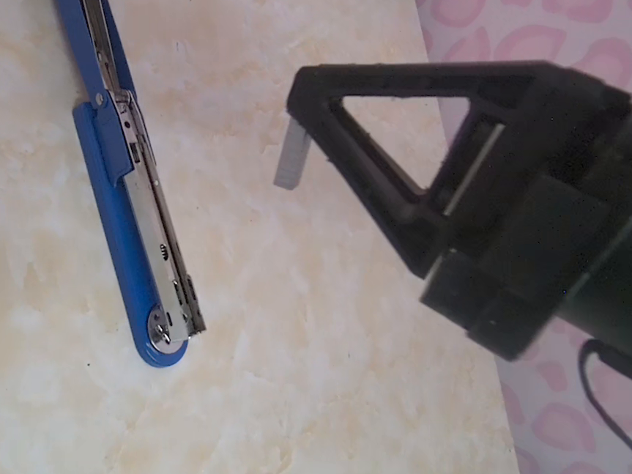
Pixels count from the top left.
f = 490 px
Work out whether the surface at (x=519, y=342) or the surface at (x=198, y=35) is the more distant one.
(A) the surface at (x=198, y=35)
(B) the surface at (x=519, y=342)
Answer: A
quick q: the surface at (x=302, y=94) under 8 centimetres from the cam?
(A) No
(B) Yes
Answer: A
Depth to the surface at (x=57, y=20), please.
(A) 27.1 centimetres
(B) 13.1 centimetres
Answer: A
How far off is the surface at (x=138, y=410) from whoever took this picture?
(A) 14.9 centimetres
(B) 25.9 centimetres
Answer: B
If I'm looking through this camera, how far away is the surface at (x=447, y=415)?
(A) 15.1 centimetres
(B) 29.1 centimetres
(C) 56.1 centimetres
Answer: C
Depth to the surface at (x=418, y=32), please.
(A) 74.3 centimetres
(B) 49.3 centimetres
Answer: A
